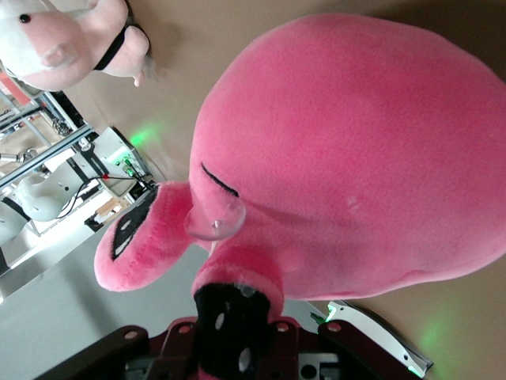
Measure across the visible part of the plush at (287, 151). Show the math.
Real span ≈ 12.3 cm
Edges: (242, 52), (354, 298)
Span in pixels = √((354 − 242)² + (298 − 52)²) = 270 px
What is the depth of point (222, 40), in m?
0.325
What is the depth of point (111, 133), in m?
1.110
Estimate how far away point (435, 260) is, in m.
0.122
